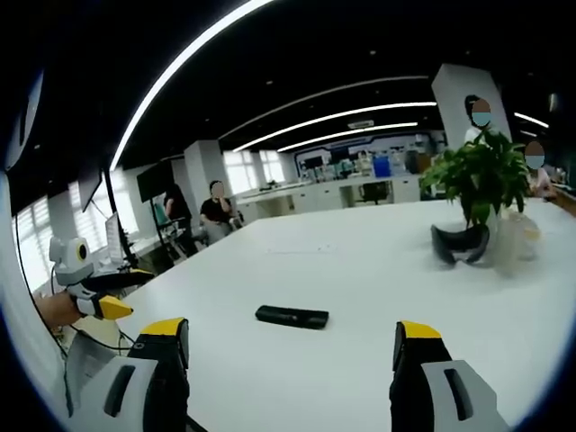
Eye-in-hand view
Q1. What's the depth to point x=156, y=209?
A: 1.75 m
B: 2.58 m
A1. A: 1.75 m

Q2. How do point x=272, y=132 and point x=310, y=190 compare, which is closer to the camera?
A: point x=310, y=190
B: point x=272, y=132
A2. A: point x=310, y=190

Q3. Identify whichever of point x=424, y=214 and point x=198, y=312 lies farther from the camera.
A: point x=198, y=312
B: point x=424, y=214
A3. B: point x=424, y=214

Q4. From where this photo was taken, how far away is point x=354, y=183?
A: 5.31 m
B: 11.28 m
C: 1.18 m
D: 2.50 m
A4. D: 2.50 m

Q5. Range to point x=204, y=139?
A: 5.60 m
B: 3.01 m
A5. B: 3.01 m

